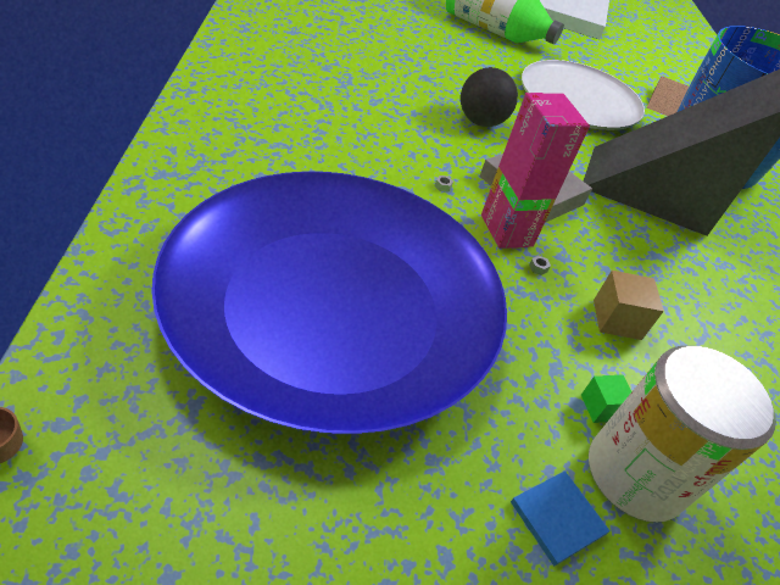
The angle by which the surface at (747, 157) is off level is 90 deg.
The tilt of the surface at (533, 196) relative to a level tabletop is 90 deg.
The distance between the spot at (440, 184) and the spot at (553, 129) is 160 millimetres.
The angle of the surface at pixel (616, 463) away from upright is 0 deg.
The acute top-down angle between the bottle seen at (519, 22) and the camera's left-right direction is 33 deg.
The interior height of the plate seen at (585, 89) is 10 millimetres.
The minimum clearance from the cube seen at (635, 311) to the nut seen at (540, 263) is 49 millimetres.
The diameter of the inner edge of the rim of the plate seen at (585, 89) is 166 millimetres.
